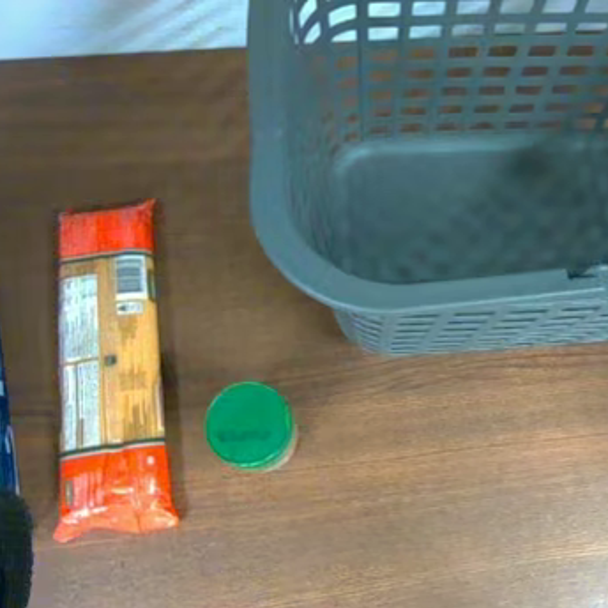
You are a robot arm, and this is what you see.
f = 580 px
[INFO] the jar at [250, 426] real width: 7.0 centimeters.
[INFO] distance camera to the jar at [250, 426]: 44.1 centimeters.
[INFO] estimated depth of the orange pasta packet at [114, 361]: 50.5 centimeters.
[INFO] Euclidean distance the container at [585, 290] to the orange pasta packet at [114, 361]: 41.0 centimeters.
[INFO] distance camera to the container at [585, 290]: 28.1 centimeters.
